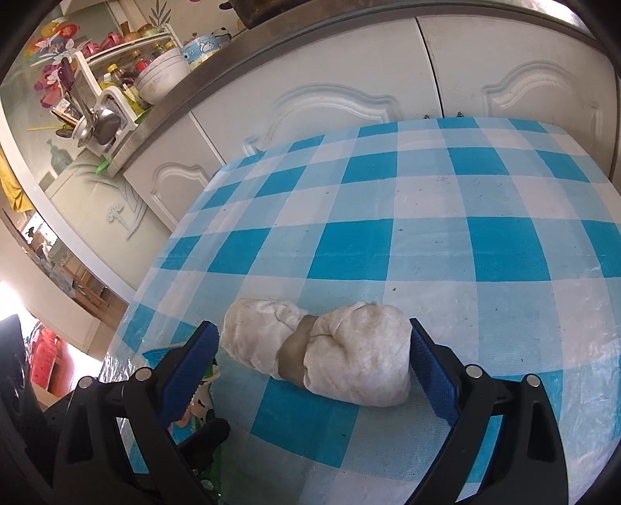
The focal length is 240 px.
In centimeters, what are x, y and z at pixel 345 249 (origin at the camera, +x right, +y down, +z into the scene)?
(2.4, -0.5, 17.3)

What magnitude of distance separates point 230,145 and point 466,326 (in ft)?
1.512

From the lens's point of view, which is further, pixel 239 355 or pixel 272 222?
pixel 272 222

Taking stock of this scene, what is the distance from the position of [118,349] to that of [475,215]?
0.395 m

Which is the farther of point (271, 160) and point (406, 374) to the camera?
point (271, 160)

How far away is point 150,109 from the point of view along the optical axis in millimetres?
370

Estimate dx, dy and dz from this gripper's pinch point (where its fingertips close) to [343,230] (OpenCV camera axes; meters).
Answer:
(0.023, -0.057, 0.058)

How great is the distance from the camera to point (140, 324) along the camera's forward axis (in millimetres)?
218

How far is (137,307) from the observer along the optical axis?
242mm

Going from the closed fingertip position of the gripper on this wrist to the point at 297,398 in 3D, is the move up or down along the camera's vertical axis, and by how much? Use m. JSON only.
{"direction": "down", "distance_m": 0.042}

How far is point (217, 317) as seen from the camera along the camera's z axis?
178 mm

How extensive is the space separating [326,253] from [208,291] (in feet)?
0.376

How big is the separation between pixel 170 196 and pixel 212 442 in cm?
64.6

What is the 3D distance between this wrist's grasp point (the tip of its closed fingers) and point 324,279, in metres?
0.040

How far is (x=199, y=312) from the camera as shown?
19.0cm

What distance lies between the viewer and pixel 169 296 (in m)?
0.225

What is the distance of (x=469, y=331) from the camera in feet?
0.334

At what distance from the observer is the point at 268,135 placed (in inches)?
14.80

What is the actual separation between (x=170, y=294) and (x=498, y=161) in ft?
1.204

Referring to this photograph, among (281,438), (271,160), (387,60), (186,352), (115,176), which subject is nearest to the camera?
(186,352)

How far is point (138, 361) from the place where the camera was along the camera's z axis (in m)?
0.179

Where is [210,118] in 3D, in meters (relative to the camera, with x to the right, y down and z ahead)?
(-0.189, -0.259, 0.362)

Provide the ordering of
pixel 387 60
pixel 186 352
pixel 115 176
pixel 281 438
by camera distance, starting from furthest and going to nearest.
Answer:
pixel 115 176 > pixel 387 60 > pixel 281 438 > pixel 186 352

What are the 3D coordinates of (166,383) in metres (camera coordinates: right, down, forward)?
(-0.050, 0.044, 0.062)

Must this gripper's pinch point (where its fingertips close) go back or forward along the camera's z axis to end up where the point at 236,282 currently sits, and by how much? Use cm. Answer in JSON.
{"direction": "forward", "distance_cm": 6.7}

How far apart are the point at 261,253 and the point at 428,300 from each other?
0.464 feet
